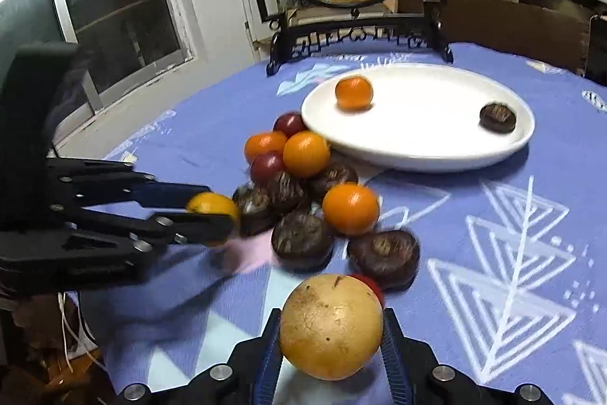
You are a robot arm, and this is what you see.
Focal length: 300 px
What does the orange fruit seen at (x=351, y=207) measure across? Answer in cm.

about 3.9cm

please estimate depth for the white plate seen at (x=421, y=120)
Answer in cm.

about 30.4cm

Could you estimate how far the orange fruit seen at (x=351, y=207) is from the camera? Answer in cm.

about 19.3cm

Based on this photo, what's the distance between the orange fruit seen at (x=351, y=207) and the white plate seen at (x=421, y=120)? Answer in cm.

about 18.1cm

